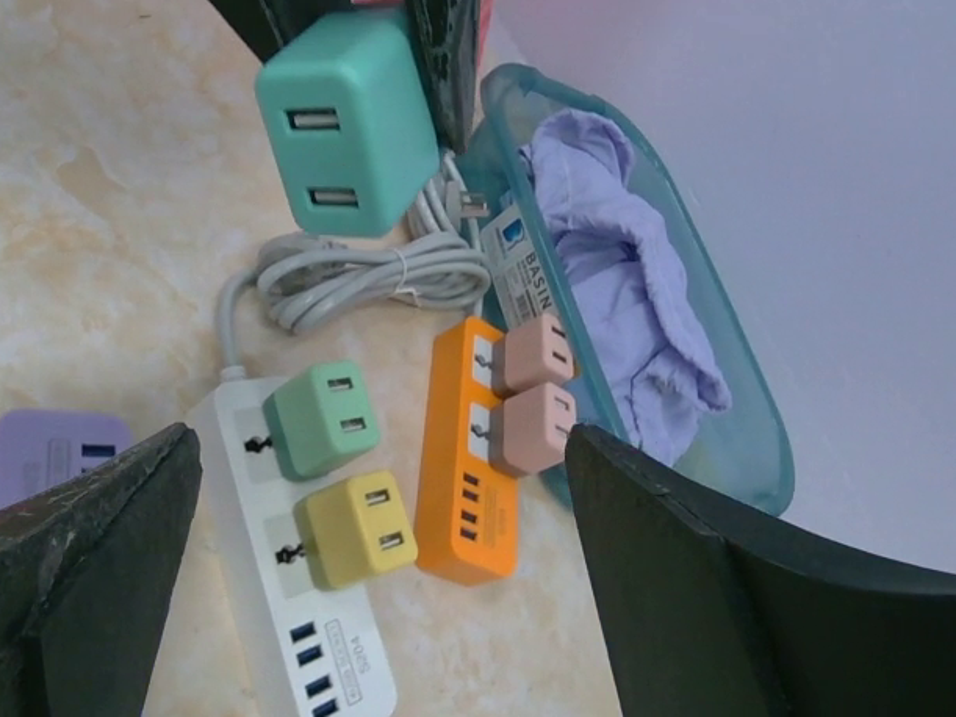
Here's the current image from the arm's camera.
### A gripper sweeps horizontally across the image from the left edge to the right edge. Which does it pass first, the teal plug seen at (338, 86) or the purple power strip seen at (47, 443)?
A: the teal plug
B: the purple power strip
B: the purple power strip

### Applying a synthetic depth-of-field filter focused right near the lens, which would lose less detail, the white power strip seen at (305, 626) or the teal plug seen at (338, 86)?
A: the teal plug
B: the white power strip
A: the teal plug

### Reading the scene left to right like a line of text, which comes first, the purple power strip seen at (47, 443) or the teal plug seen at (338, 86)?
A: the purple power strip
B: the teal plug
A: the purple power strip

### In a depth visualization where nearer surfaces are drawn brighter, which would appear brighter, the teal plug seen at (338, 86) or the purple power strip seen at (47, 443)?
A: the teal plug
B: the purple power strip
A: the teal plug

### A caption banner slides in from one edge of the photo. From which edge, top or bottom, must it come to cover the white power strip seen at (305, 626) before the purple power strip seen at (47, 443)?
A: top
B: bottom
B: bottom

